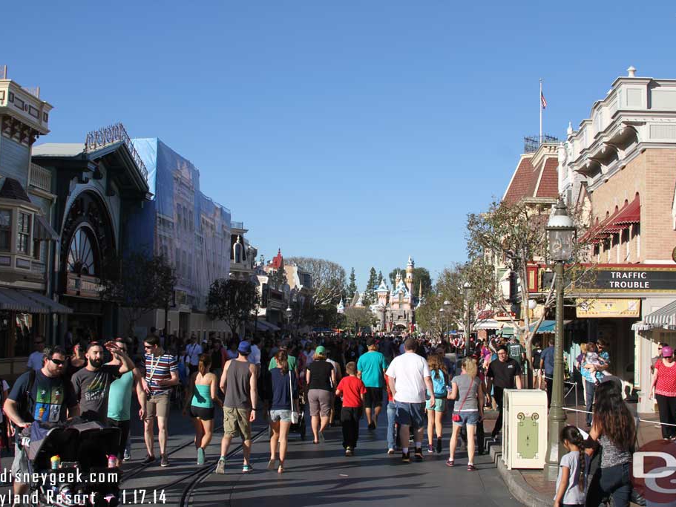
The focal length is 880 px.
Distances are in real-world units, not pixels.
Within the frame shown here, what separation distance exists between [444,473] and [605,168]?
2075 cm

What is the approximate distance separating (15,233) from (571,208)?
19.1m

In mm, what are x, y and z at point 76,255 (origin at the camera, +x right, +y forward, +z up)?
(-11701, 39081, -100)

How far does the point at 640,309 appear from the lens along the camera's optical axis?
78.5ft

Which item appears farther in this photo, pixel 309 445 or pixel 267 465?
pixel 309 445

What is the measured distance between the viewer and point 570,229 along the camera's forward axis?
39.0 feet

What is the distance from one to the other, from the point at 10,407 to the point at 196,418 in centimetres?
429

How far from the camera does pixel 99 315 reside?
43236 millimetres

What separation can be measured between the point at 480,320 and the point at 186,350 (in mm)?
23080

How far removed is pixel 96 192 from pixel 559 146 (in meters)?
21.8

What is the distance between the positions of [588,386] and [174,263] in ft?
130

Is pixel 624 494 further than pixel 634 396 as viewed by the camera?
No

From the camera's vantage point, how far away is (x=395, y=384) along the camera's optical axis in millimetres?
13382

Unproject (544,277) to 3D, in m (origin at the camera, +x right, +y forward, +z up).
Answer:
(4.65, 19.87, -0.54)

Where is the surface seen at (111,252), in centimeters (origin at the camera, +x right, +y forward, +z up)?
(-1115, 4312, 4)

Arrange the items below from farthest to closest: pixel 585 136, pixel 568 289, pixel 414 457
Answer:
pixel 585 136 → pixel 568 289 → pixel 414 457

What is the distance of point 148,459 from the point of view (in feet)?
40.6

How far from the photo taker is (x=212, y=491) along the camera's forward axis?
1047cm

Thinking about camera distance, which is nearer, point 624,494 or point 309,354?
point 624,494

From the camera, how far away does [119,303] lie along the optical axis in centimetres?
4322

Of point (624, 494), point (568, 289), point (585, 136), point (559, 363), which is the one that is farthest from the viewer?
point (585, 136)

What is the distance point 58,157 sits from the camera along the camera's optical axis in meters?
36.1

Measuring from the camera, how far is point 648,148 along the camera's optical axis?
25.4m
